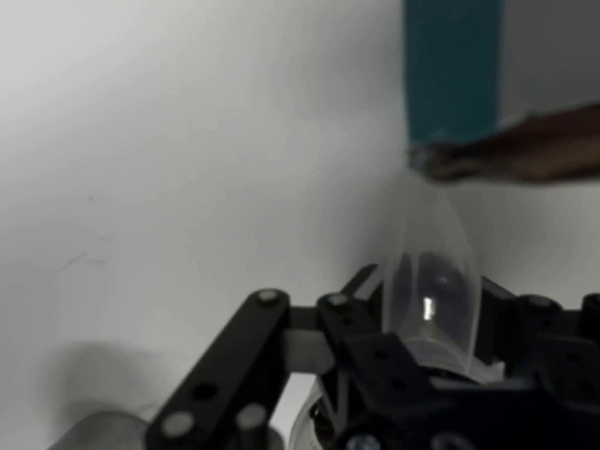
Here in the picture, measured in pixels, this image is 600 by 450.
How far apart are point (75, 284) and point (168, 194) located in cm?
9.0

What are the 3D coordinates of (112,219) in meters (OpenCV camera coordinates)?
(-0.105, -0.003, 0.266)

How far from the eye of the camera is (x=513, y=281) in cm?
21.4

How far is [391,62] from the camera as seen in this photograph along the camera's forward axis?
20.3 cm

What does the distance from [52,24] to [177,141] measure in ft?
0.286

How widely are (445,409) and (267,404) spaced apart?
2.17 inches

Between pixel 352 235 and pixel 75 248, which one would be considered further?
pixel 75 248

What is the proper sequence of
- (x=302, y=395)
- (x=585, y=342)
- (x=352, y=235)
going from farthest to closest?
(x=302, y=395) > (x=352, y=235) > (x=585, y=342)

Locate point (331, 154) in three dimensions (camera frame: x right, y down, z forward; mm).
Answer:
(15, -34, 222)

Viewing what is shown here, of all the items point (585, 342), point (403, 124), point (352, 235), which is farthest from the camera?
point (352, 235)

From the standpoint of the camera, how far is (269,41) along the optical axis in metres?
0.215

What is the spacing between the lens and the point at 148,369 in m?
0.289

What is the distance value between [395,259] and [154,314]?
0.147 meters

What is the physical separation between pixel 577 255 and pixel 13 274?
32.0 centimetres

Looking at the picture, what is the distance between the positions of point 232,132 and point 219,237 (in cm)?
5.7

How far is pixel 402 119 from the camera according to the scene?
0.208 meters

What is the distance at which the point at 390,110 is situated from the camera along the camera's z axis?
0.685 feet

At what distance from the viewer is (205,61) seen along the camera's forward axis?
0.743 ft

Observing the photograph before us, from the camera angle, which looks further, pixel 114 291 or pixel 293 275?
pixel 114 291

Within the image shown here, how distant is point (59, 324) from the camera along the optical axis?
0.298m

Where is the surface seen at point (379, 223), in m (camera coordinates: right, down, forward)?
(0.039, -0.001, 0.224)

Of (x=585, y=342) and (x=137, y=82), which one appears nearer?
(x=585, y=342)

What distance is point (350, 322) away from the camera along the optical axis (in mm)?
117
